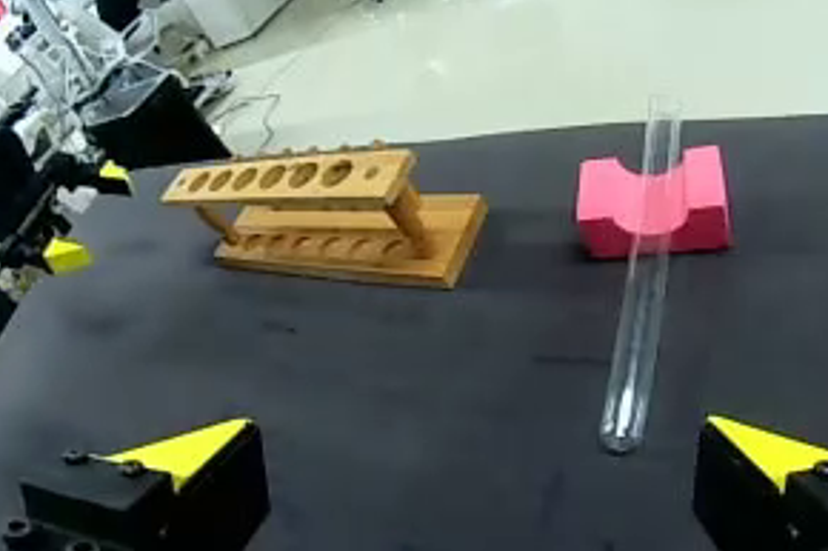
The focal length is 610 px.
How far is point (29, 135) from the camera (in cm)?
183.3
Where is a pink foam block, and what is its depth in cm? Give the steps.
Location: (612, 195)
Opposite edges: (579, 208), (727, 196)
Size in pixels = √((727 − 579)² + (208 − 196)²) = 148 px
True size ≈ 7.9 cm
Depth = focal length × true size ÷ size in pixels = 610 × 7.9 ÷ 148 = 32.6 cm
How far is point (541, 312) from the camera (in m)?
0.330
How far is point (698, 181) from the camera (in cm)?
30.2
